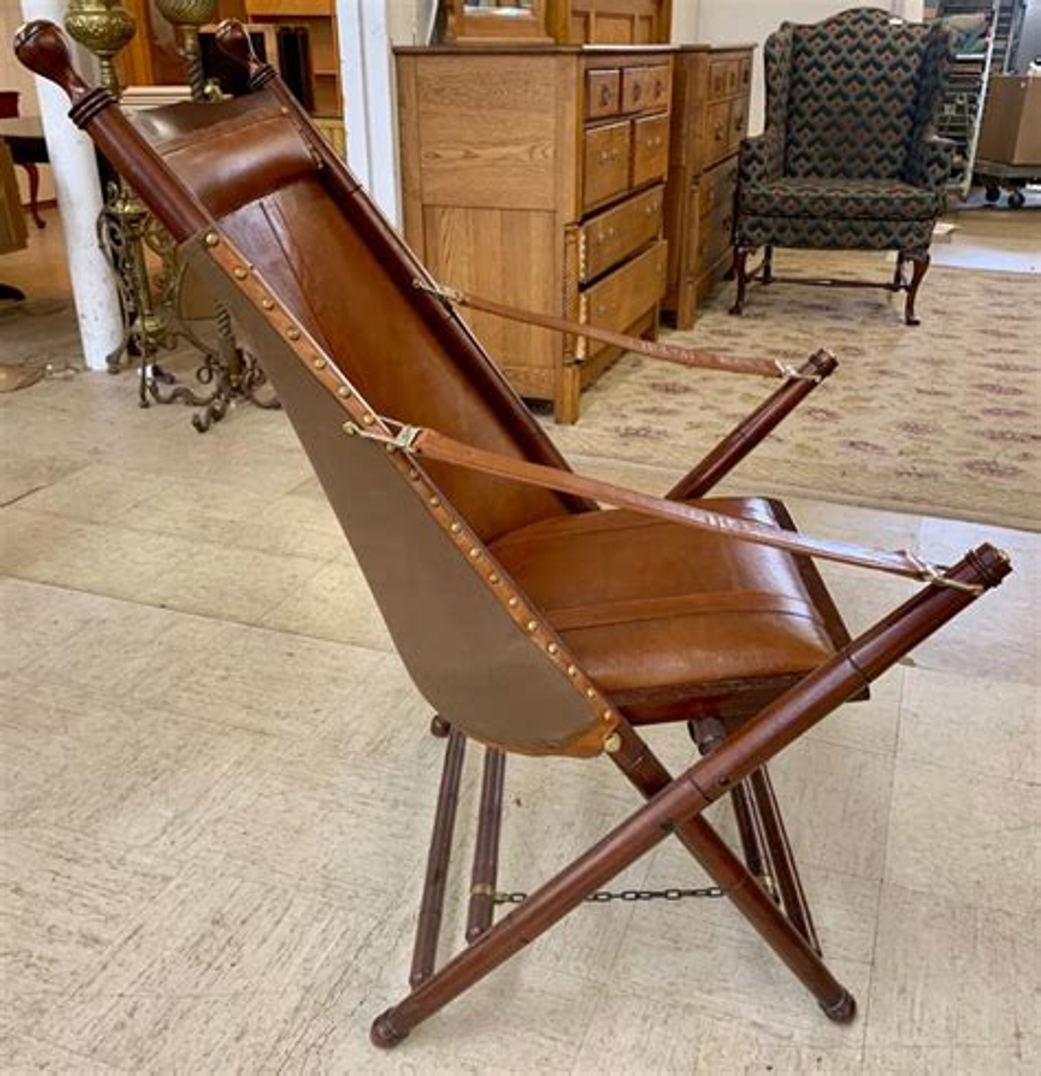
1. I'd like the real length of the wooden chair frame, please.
1.2 m
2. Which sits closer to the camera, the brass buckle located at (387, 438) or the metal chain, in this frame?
The brass buckle
